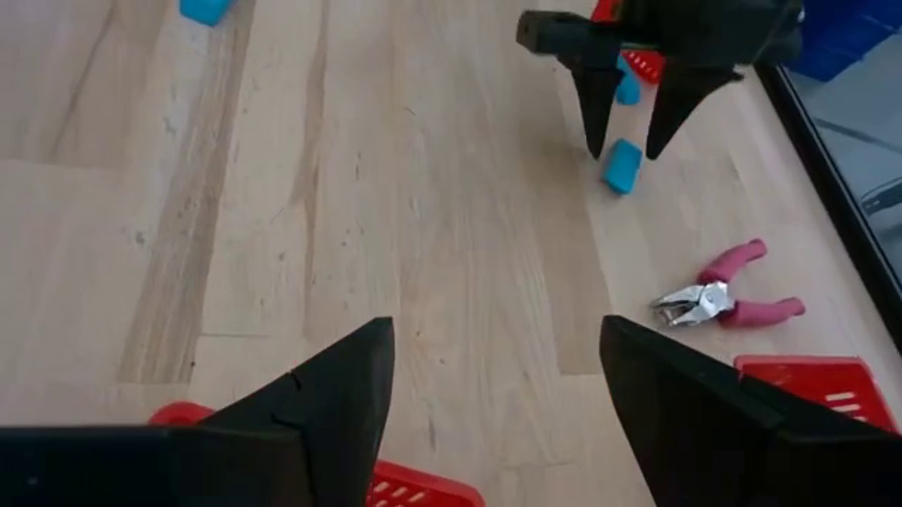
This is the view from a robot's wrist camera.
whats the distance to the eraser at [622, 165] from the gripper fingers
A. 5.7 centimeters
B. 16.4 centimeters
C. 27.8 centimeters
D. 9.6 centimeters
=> C.
